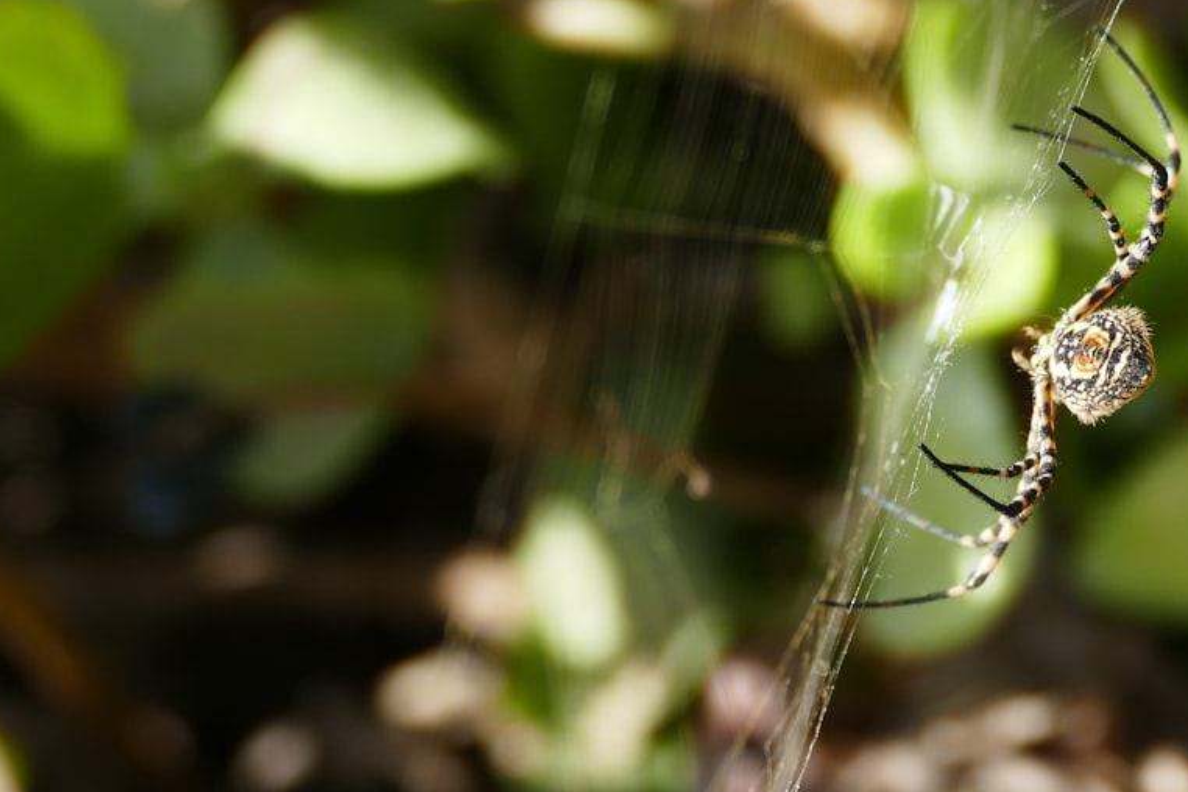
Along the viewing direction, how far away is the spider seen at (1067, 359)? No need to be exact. 20 centimetres.
